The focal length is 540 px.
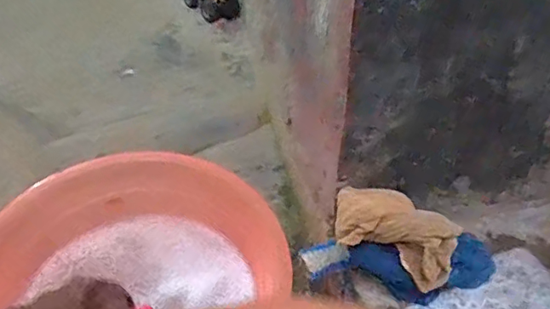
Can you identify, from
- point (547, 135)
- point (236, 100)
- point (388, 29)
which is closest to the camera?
point (388, 29)

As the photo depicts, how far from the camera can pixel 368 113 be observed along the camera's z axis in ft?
2.16

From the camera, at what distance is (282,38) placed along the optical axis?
1.05m

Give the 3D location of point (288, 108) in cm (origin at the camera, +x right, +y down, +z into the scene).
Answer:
(2.5, -8.9, 104.1)

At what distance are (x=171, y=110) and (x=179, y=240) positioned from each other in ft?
1.34

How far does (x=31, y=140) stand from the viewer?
111.5 cm

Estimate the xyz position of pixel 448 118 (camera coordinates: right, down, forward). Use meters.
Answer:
(0.220, -0.046, 0.695)

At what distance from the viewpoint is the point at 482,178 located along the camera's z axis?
786 mm

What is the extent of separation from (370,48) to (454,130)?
186mm

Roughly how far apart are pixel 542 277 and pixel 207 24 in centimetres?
110.7

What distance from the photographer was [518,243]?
31.41 inches

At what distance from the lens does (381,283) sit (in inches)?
28.43

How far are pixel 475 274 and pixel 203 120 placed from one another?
2.231ft

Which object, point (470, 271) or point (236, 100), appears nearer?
point (470, 271)

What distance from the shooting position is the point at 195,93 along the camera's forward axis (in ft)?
4.15

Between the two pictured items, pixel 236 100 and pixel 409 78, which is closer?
pixel 409 78

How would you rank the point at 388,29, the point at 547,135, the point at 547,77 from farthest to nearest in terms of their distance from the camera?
1. the point at 547,135
2. the point at 547,77
3. the point at 388,29

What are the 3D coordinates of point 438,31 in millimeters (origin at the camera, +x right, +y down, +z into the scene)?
(184, -139, 613)

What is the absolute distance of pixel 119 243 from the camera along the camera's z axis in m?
0.89

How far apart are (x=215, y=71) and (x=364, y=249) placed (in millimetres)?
797

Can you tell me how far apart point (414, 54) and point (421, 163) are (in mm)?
172

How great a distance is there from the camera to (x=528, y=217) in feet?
2.75
